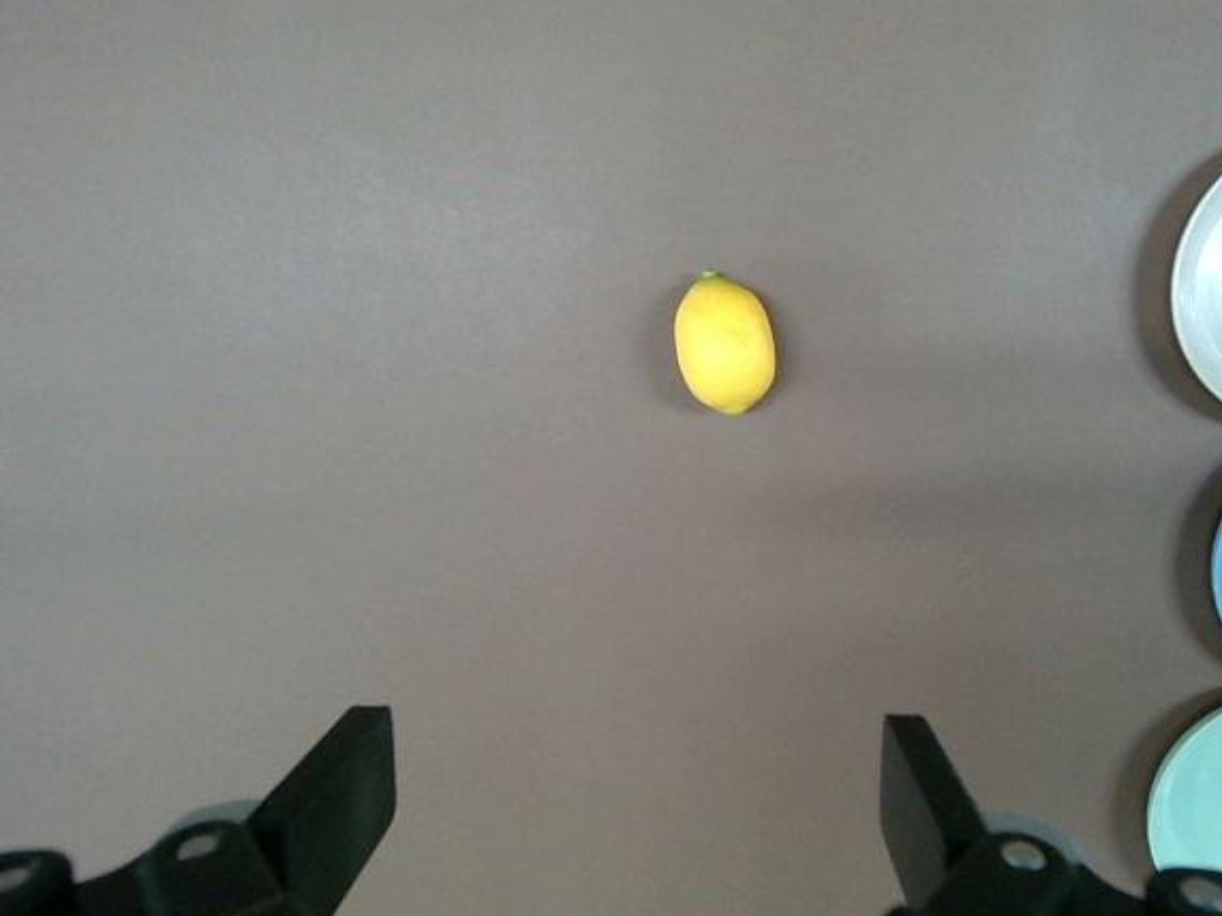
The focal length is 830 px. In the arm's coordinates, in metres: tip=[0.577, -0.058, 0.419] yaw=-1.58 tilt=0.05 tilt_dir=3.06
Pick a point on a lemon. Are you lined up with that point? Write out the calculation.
Lemon: at (724, 341)
Where the gripper would land: (679, 449)
Offset right in the image ≈ 0.030 m
Offset up in the image ≈ 0.075 m
Image right, in the arm's axes = (cos(yaw), sin(yaw)) = (cos(-1.58), sin(-1.58)) = (-0.009, -1.000)
Image up, in the arm's axes = (-sin(yaw), cos(yaw)) = (1.000, -0.009)
Move = offset right × image right + offset up × image up = 0.030 × (-0.009, -1.000) + 0.075 × (1.000, -0.009) = (0.075, -0.031) m
Goal = tip + move = (0.577, -0.058) + (0.075, -0.031) = (0.652, -0.089) m
Distance to move = √(0.075² + (-0.031)²) = 0.081 m
Lined up (within 0.02 m)? 0.081 ≥ 0.02, so no
